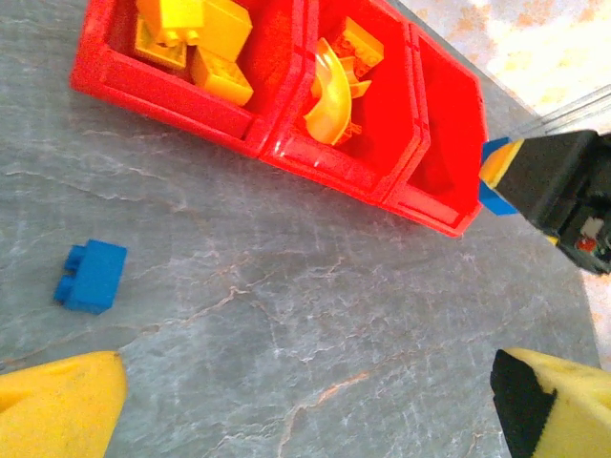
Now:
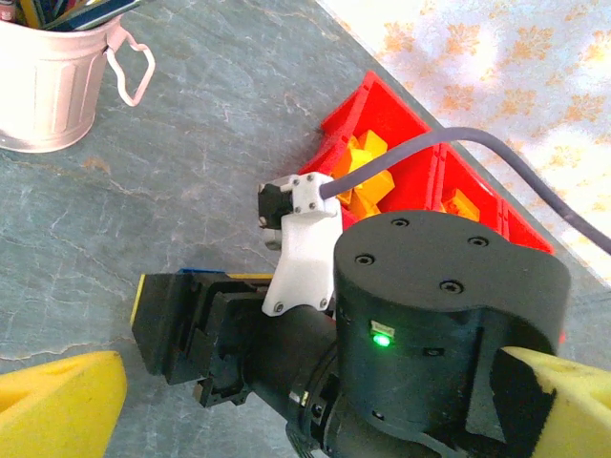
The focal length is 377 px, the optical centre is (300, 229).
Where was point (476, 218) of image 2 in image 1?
[380, 56]
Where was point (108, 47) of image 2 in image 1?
out of view
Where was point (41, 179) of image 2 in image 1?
out of view
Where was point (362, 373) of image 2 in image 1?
moved
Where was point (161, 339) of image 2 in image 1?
out of view
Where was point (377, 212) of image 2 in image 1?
[236, 72]
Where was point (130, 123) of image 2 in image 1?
out of view
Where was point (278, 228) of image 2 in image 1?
moved
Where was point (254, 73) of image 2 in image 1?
out of view
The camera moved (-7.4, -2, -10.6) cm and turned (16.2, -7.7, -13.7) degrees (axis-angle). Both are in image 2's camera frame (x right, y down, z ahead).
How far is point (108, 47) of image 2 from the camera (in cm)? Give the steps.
Match in image 1: out of view, so can't triangulate
Estimated depth: about 21.1 cm
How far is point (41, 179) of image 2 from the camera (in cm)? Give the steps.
Match in image 1: out of view, so can't triangulate
Estimated depth: about 25.7 cm
